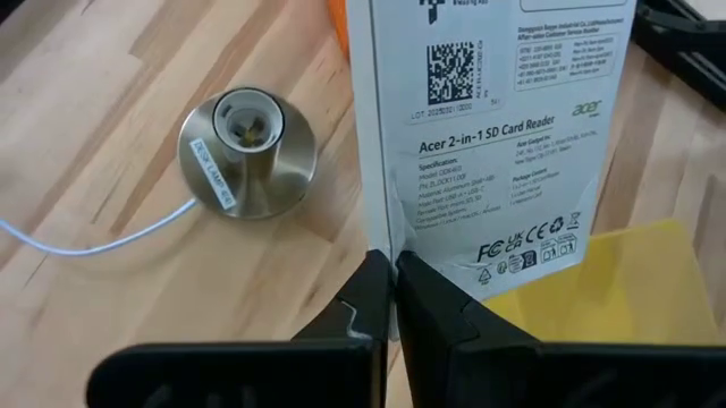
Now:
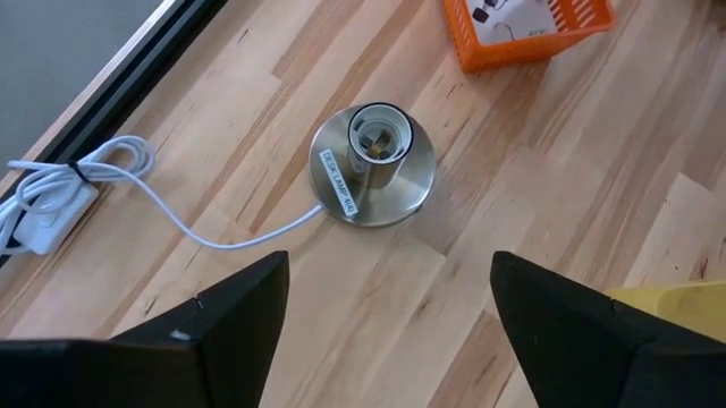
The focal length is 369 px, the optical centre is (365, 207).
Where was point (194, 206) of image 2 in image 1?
[35, 208]
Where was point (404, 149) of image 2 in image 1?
[276, 136]
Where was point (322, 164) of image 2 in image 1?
[194, 155]
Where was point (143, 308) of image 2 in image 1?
out of view
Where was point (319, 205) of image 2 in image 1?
[193, 199]
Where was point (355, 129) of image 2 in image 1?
[222, 116]
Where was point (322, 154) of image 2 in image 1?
[193, 144]
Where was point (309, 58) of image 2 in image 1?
[174, 36]
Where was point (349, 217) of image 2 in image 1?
[228, 210]
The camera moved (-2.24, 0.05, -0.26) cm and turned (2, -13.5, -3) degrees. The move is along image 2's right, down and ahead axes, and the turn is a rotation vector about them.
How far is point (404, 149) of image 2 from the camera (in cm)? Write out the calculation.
Match in image 1: (276, 136)
Lens distortion: small
Corrected for the turn = (276, 136) rotated by (-2, 13.5, 3) degrees = (368, 149)
Disparity in x = 368 − 404 = -36 px
Pixels from centre = 368 − 365 = 3 px
Depth = (focal length × move right − pixels from centre × move ahead) ÷ disparity = (369 × (-2.24) − 3 × (-0.26)) ÷ (-36) = (-826.56 − (-0.78)) ÷ (-36) = -825.78 ÷ (-36) = 22.9 cm
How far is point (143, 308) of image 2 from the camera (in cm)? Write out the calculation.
Match in image 1: out of view, so can't triangulate
Estimated depth ≈ 27.1 cm
